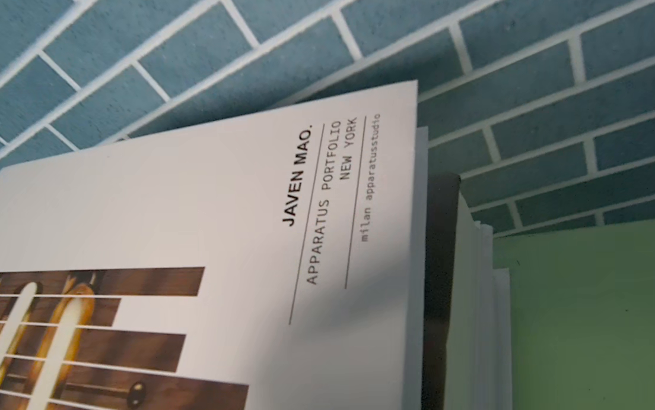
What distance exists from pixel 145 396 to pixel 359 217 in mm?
102

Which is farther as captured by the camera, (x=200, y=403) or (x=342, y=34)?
(x=342, y=34)

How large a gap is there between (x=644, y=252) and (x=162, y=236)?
0.242 metres

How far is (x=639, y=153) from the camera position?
0.310 m

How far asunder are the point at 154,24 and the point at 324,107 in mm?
178

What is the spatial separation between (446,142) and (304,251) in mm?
212

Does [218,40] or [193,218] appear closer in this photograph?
[193,218]

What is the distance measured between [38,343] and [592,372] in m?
0.259

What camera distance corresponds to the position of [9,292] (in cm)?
20.6

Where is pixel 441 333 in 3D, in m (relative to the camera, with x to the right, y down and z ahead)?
(0.041, 0.044, 0.146)

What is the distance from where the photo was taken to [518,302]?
227 mm

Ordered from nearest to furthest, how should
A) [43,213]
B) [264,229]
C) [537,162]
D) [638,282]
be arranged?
[264,229] < [638,282] < [43,213] < [537,162]

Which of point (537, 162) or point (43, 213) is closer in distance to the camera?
point (43, 213)

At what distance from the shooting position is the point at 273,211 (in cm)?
16.4

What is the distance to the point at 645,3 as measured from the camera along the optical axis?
24.4 centimetres

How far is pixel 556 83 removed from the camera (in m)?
0.281

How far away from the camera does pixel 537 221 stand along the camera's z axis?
0.370 m

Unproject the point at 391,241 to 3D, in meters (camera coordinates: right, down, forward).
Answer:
(0.022, 0.012, 0.138)

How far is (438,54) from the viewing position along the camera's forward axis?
27.8 centimetres

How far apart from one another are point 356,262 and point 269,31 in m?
0.196

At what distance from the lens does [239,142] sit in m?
0.190

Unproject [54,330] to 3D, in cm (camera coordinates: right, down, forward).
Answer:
(-12.6, 5.5, 18.1)

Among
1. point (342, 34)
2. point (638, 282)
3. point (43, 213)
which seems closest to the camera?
point (638, 282)
